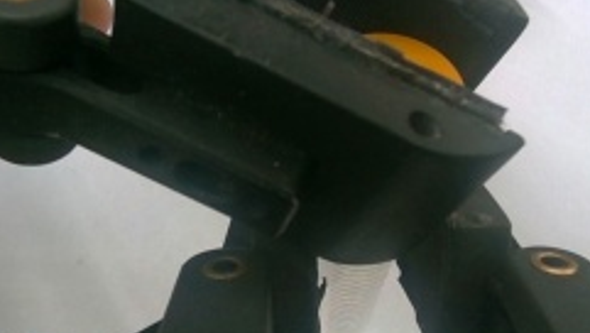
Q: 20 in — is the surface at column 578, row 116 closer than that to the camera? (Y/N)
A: Y
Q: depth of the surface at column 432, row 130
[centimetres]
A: Approximately 6 cm.
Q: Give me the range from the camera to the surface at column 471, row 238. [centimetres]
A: The camera is 9 cm from the surface at column 471, row 238.
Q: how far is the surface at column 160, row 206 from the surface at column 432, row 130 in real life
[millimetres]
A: It comes to 190 mm.
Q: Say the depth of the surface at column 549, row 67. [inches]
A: I'd say 11 in.
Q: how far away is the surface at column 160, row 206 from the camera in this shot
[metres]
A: It's about 0.24 m away.
